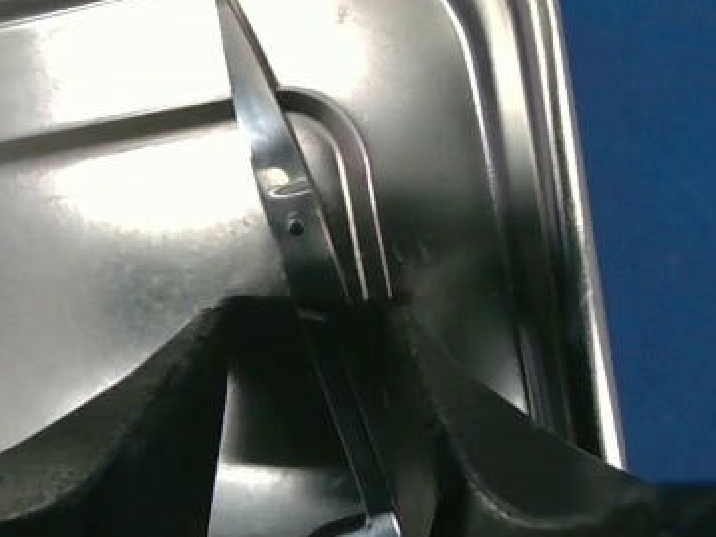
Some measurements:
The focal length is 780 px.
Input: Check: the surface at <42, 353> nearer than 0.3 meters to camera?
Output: yes
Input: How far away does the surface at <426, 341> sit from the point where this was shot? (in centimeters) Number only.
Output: 12.6
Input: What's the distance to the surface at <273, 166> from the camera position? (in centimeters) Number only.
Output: 14.2
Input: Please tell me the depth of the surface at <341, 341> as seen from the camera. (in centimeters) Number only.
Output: 14.6
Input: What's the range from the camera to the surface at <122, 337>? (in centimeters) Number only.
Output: 15.9
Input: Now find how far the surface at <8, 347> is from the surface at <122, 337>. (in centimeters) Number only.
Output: 2.5
